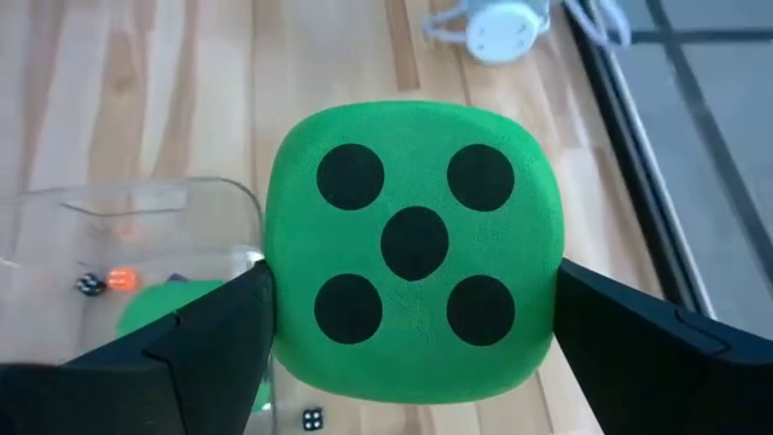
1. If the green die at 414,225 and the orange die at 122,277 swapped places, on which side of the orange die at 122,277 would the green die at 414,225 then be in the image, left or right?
Left.
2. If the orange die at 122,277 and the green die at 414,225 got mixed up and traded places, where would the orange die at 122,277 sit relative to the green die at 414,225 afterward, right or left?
Right.
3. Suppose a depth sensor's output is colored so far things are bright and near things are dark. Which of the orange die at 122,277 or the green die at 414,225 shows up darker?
The green die.
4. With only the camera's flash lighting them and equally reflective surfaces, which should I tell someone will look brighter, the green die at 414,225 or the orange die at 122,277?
The green die.
